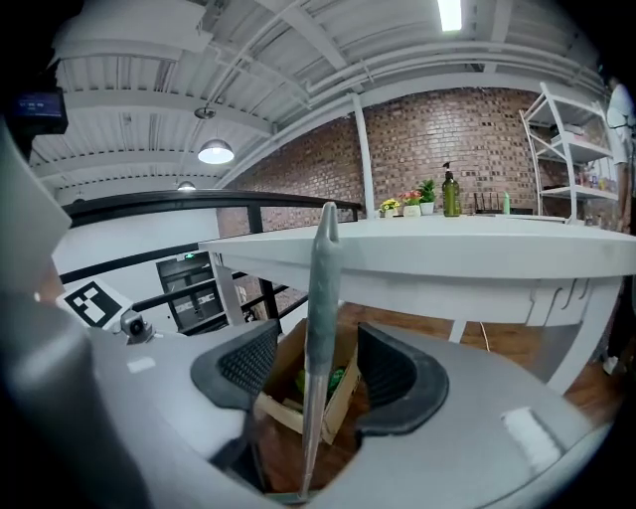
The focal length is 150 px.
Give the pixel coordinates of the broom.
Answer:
[318,299]

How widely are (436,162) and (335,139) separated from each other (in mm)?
1415

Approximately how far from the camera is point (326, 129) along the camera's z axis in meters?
1.963

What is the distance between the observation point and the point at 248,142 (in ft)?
9.560

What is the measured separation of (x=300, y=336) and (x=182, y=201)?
0.793 metres

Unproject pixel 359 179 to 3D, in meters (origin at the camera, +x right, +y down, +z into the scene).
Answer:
(0.543, -0.959, 1.886)

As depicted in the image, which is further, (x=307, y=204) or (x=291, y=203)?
(x=307, y=204)

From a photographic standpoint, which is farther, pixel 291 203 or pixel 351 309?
pixel 351 309

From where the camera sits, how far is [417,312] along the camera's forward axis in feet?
0.343

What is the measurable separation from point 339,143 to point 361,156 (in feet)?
1.375

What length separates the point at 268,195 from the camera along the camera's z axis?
789 mm

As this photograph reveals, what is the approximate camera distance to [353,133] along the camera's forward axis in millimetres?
1755

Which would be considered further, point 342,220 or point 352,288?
point 342,220

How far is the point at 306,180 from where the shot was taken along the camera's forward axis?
2.392m

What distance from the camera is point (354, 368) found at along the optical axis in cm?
45.9

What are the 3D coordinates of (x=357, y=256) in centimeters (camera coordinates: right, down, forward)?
(2.5, 0.4, 9.6)

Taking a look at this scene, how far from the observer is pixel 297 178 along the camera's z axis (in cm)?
249.1

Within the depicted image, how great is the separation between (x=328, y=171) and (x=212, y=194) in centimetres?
194.9
